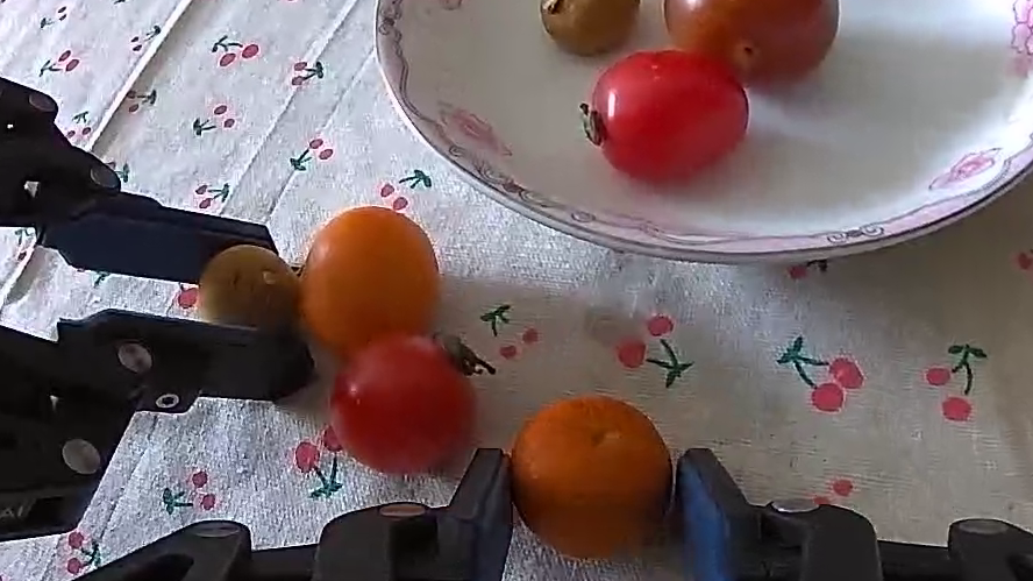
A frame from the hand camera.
Q1. In a right-to-left scan of the image, is the white flowered bowl at [952, 80] met before or after the midpoint?
1. after
2. before
A1. 2

Q2. Is the white flowered bowl at [952, 80] neither left of the centre nor in the exact middle of the photo?
1. yes
2. no
A2. 1

